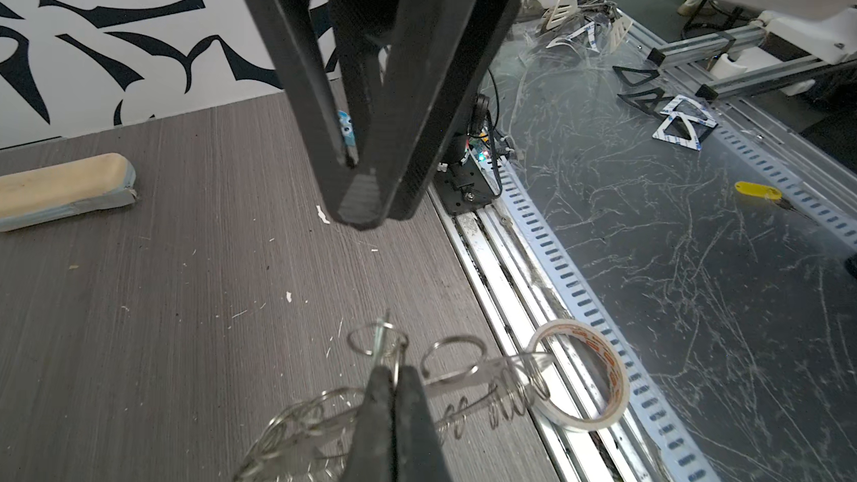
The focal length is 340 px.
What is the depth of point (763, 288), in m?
0.40
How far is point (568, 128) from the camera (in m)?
0.56
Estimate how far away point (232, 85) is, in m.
0.66
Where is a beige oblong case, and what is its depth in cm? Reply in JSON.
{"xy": [39, 195], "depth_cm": 44.6}
